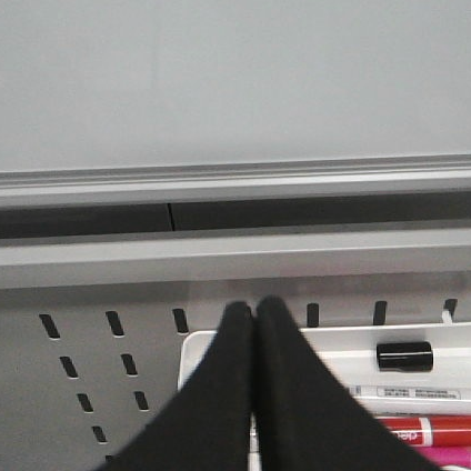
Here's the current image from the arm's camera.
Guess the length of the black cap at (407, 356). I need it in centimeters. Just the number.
3.1
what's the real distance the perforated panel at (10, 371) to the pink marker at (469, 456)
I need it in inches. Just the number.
11.1
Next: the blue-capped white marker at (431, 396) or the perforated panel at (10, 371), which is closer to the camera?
blue-capped white marker
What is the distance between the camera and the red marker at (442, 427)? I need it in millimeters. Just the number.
285
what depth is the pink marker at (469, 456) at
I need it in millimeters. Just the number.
276
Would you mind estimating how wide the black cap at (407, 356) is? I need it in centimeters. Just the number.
1.8
